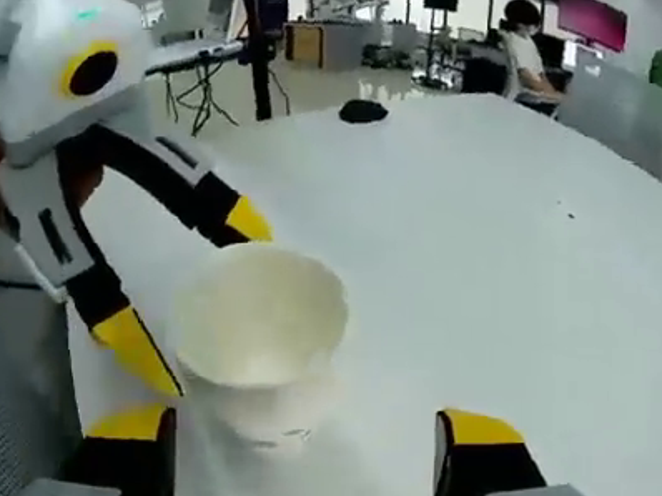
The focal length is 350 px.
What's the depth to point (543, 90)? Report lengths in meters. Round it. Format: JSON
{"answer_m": 1.58}

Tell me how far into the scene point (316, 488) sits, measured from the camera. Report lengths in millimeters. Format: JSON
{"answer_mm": 171}

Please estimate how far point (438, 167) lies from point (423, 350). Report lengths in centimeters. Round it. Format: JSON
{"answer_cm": 32}

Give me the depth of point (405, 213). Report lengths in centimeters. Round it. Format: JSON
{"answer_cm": 39}

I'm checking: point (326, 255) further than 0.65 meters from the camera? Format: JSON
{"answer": false}

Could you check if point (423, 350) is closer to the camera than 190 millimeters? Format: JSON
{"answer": false}

